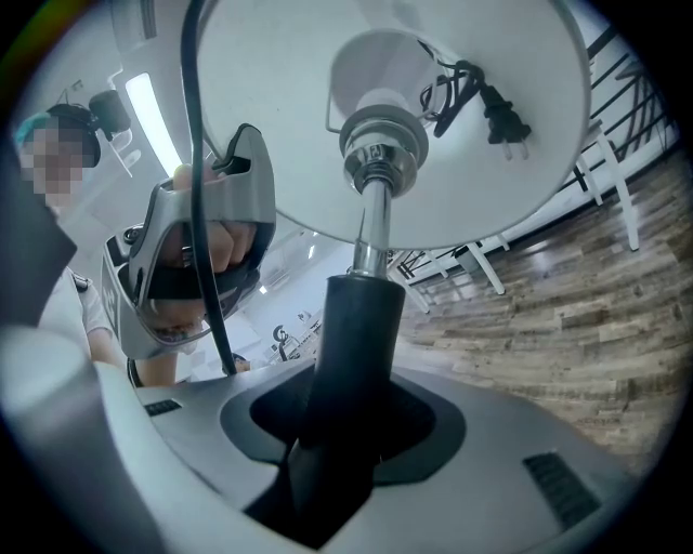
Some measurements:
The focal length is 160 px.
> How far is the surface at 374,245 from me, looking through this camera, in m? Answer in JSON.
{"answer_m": 0.082}
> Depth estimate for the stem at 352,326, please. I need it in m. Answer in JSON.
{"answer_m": 0.068}
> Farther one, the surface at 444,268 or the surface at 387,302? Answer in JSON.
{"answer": "surface at 444,268"}
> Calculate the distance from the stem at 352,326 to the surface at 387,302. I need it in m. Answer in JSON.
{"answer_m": 0.019}
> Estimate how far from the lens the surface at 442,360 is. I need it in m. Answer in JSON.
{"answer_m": 1.141}
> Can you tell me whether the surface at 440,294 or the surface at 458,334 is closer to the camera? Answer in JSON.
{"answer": "surface at 458,334"}
